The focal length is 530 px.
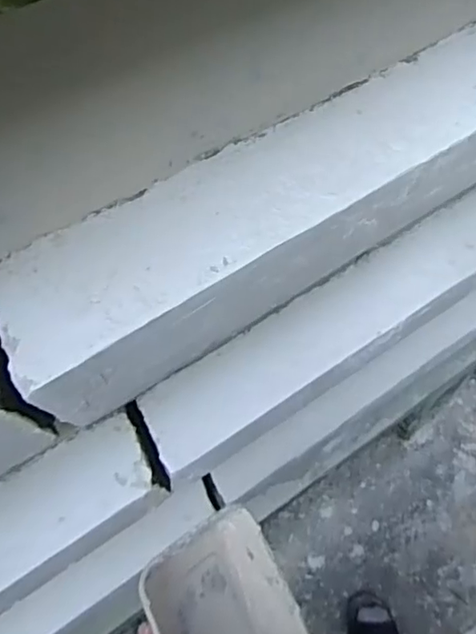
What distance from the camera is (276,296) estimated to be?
1.244 ft

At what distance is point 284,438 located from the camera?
0.846 metres

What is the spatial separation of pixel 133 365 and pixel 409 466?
1.348m

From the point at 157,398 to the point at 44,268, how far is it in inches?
11.05

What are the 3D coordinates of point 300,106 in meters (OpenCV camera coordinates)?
(0.044, -0.151, 0.354)

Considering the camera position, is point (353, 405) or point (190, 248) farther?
point (353, 405)

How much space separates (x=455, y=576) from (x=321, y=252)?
1.337 metres

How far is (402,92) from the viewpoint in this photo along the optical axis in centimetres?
35.1

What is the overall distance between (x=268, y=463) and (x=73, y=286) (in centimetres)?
57.6

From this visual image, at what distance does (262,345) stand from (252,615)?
0.793 feet

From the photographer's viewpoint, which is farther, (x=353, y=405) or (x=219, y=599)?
(x=353, y=405)

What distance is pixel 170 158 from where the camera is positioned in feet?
1.123

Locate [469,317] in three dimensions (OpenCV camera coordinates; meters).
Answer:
(0.373, -0.001, 0.824)

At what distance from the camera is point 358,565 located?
4.816 ft

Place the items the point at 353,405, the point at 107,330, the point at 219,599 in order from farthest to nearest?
the point at 353,405 → the point at 219,599 → the point at 107,330

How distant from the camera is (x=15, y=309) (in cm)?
33.7

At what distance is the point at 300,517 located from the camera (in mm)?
1526

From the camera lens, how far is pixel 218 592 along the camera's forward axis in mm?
572

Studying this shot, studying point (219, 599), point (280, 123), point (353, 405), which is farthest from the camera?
point (353, 405)

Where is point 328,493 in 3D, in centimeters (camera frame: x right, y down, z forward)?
(25.3, 44.5, 153.4)

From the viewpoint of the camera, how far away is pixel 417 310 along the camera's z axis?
58.8cm

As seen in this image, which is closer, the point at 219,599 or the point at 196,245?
the point at 196,245

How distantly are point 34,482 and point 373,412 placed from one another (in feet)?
2.265
